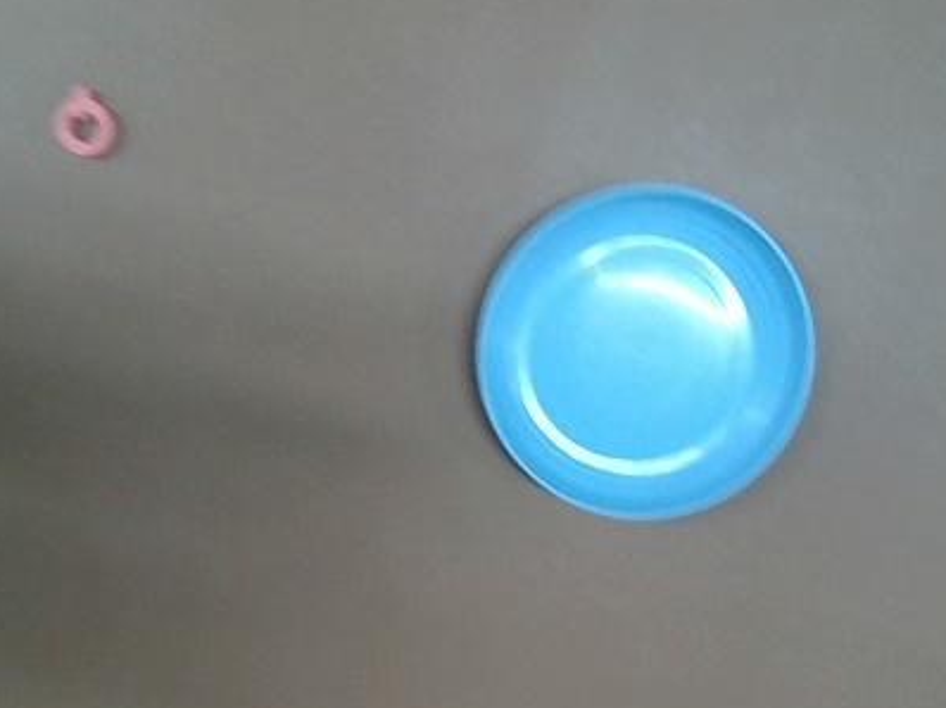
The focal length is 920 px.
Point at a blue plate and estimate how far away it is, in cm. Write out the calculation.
Location: (645, 350)
Opposite edges: (474, 352), (816, 352)
Size in the image = 816 - 474 = 342 px
Physical size ≈ 20.2 cm
Distance from the camera = focal length * physical size / size in the image = 920 * 20.2 / 342 = 54.3 cm
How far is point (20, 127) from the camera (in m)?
0.548
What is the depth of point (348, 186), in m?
0.550
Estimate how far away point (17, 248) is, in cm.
56.3
